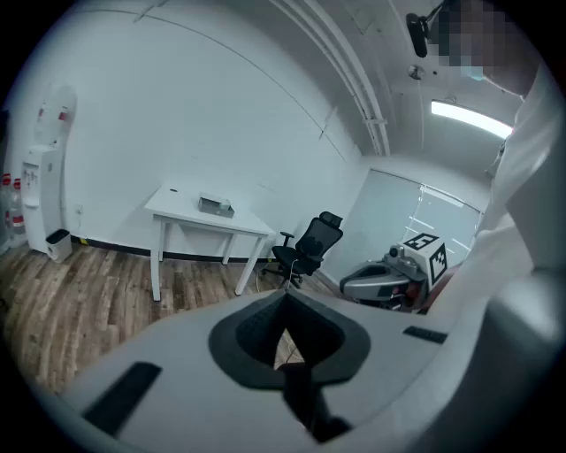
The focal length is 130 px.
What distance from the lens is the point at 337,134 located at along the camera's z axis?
159.2 cm

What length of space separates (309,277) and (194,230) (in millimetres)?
1777

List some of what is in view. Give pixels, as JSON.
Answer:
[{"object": "water dispenser", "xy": [40, 190]}]

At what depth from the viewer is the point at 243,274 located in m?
1.145

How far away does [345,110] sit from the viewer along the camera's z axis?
145.8 cm

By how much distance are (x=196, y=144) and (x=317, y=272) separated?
250.5cm

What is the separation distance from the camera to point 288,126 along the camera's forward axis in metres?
1.181

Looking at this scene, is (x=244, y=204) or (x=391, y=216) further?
(x=391, y=216)

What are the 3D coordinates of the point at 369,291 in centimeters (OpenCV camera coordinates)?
(12.6, 9.8, 16.8)

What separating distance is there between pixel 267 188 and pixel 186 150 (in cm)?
83.5

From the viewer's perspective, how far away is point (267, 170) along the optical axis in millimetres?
1294

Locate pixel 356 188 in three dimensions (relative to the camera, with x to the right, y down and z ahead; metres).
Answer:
(1.318, -0.702, 2.226)

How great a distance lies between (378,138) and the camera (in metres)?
1.592

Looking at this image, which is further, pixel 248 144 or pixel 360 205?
pixel 360 205

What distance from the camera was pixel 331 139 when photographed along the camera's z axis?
61.94 inches

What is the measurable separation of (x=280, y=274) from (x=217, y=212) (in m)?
1.183

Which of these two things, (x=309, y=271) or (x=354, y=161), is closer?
(x=309, y=271)

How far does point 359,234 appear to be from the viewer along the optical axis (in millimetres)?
2089
